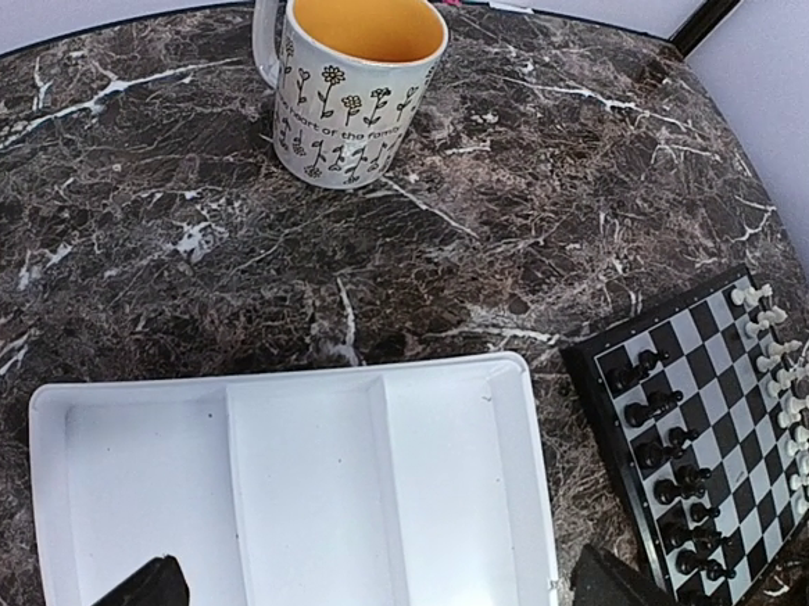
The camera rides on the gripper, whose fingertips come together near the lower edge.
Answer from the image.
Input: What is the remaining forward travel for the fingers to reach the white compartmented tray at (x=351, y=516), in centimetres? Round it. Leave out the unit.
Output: 13
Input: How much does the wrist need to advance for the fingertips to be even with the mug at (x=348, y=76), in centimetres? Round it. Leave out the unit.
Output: 18
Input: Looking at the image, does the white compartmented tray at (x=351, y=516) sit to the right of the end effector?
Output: Nope.
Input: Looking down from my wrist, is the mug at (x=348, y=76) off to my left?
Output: Yep.
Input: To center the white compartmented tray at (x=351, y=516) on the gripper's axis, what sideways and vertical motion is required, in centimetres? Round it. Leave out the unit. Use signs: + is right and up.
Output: [-1, -11]
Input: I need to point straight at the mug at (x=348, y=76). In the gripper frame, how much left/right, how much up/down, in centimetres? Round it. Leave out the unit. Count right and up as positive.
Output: [-1, 12]
